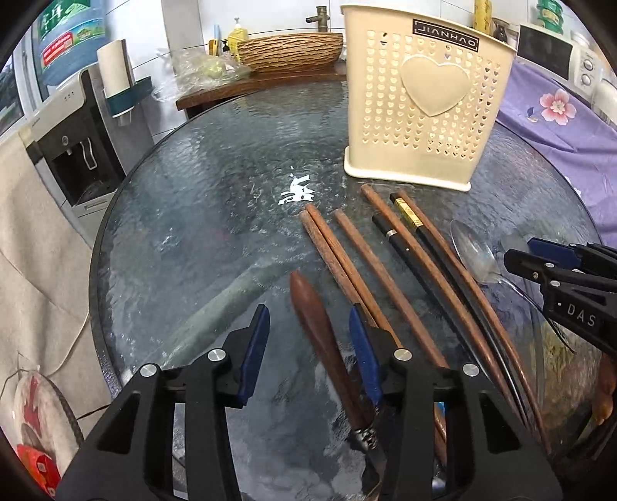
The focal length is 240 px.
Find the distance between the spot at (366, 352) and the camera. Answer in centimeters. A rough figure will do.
About 8 centimeters
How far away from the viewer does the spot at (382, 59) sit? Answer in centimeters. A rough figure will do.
About 12 centimeters
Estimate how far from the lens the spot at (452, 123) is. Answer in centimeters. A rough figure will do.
About 15 centimeters
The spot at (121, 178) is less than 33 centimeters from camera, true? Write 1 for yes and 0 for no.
0
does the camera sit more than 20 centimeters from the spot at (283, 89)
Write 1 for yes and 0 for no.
1
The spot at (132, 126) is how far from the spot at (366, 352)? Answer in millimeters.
About 888 millimeters
